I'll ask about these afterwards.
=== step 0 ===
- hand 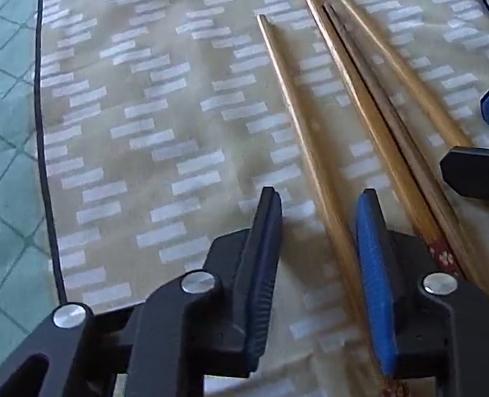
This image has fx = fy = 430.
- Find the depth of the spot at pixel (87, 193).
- 140 millimetres
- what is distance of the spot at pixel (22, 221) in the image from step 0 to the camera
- 137 millimetres
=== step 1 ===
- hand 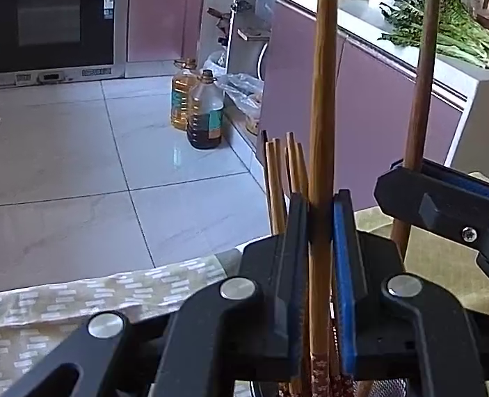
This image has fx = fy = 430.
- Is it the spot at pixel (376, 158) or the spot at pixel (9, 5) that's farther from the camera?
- The spot at pixel (9, 5)
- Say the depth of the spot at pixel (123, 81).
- 2334 millimetres
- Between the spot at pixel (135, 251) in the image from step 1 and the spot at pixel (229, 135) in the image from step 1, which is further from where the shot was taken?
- The spot at pixel (229, 135) in the image from step 1
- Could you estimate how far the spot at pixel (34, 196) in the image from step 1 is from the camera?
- 1509 millimetres
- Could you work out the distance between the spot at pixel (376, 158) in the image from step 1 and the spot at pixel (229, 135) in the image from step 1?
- 1028 millimetres
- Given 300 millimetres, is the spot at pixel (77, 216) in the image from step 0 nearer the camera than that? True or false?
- True
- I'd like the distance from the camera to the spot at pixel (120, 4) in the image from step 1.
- 2082 millimetres
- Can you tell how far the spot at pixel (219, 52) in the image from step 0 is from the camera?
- 161 millimetres
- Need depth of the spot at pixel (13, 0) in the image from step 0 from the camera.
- 187 millimetres
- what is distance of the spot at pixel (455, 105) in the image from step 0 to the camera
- 144 millimetres
